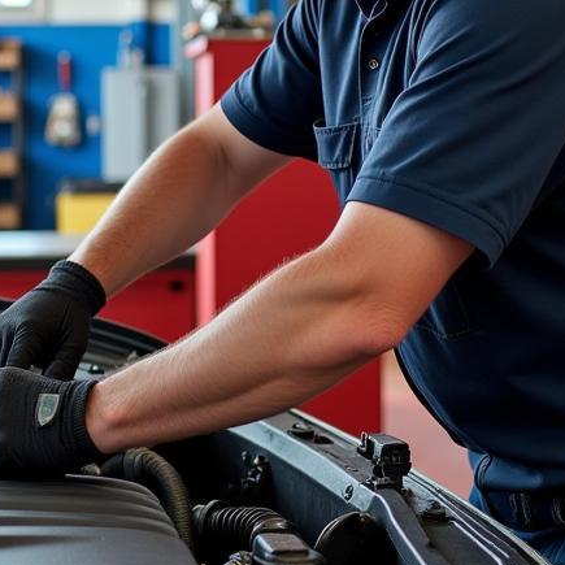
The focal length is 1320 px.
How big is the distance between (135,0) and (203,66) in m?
5.06

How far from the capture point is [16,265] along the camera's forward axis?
12.6ft

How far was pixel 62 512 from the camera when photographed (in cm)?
115

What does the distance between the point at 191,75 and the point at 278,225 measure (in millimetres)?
5248

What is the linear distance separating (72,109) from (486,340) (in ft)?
25.7

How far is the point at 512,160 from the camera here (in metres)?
1.20

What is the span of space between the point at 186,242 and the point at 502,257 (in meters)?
0.69

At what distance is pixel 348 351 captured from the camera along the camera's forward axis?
119 cm

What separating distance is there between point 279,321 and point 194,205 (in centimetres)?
75

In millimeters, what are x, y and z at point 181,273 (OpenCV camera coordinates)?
(-295, -28, 3860)

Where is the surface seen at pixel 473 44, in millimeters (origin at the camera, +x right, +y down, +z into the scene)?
(179, -222, 1224)

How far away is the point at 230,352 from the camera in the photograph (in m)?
1.21

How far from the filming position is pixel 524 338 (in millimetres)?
1372

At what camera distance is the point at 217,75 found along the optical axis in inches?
162

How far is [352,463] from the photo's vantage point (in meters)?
1.43

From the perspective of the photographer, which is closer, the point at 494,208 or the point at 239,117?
the point at 494,208

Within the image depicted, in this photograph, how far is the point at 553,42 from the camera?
48.3 inches

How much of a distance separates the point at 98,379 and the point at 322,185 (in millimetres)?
2695

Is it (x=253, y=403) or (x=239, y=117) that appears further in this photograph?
(x=239, y=117)

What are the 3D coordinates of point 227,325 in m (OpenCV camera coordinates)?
(-0.05, 0.04, 1.22)
